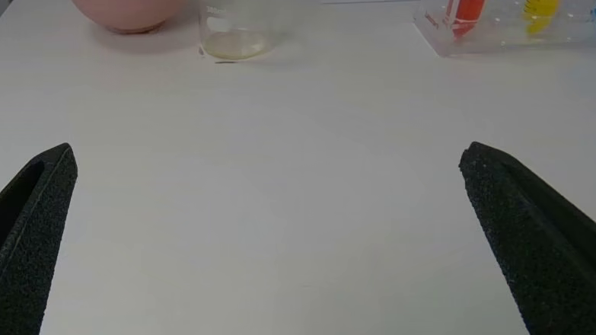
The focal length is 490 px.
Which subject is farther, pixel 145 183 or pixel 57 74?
pixel 57 74

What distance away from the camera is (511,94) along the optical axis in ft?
1.490

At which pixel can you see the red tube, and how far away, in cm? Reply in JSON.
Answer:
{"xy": [467, 4], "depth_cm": 49.1}

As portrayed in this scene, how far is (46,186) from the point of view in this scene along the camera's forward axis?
0.094 m

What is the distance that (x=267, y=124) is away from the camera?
411 mm

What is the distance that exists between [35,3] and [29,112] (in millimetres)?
238

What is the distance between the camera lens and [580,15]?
0.526 metres

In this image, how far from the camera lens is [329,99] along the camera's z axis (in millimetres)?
441

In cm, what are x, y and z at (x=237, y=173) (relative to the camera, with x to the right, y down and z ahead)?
(-4.6, 0.5, 36.5)

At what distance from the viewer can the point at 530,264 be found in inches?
3.90

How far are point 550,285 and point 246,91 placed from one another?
14.77 inches

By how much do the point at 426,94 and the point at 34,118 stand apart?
1.135ft

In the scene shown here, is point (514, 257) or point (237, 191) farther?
point (237, 191)

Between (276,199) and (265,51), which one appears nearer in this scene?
(276,199)

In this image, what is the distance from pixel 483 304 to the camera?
293 millimetres

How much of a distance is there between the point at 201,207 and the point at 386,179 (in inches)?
5.32

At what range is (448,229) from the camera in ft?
1.095

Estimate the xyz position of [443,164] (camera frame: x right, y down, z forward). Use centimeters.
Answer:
(10.6, -0.2, 38.3)
